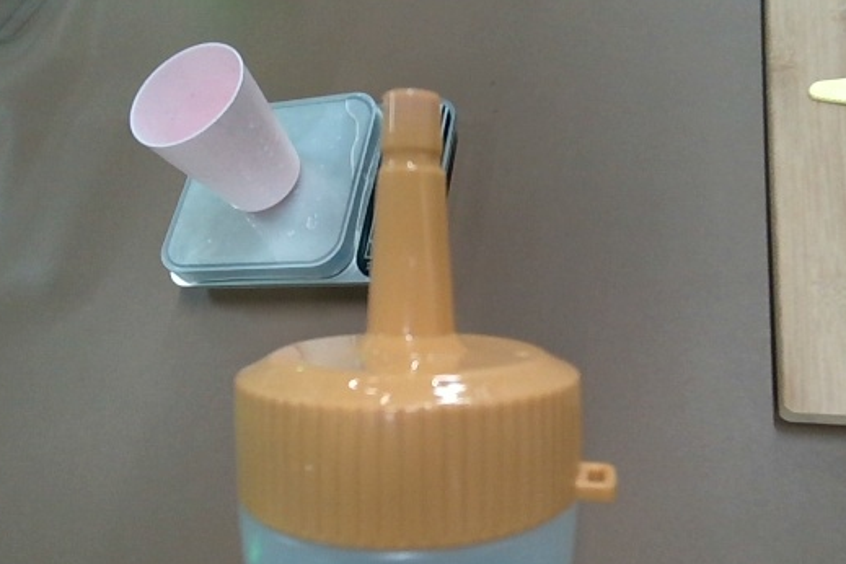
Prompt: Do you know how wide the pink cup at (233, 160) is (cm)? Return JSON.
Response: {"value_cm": 7}

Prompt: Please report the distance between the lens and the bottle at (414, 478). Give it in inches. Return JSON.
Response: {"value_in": 3}

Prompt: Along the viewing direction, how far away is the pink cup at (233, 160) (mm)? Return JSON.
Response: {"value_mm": 373}

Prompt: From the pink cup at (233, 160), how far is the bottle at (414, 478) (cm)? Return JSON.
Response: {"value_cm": 35}

